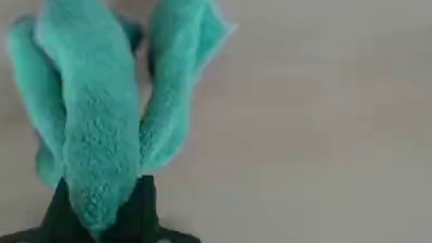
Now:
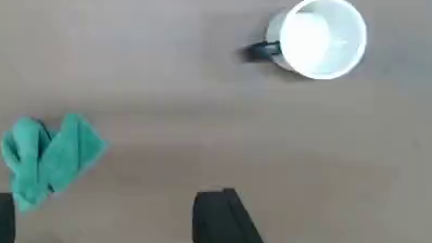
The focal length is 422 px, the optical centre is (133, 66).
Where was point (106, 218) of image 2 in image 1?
[183, 154]
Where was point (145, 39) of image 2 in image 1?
out of view
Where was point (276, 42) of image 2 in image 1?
out of view
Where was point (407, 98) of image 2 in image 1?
out of view
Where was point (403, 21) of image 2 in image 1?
out of view
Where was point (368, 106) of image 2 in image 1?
out of view
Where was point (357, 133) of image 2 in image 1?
out of view
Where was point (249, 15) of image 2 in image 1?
out of view
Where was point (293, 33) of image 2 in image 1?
out of view
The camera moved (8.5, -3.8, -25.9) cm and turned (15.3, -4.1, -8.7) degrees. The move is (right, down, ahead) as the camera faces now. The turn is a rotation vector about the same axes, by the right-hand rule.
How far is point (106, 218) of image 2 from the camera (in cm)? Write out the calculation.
In image 1: (183, 154)
Lens distortion: small
Corrected for the turn = (183, 154) rotated by (-15.3, 4.1, 8.7) degrees = (196, 293)
Disparity in x = 196 - 106 = 90 px
Pixels from centre = 196 - 133 = 63 px
Depth = (focal length × move right - pixels from centre × move ahead) / disparity = (422 × 8.5 - 63 × (-25.9)) / 90 = (3587 - (-1631.7)) / 90 = 5218.7 / 90 = 58.0 cm
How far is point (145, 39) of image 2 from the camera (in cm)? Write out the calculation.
In image 1: out of view, so can't triangulate
Depth ≈ 56.7 cm
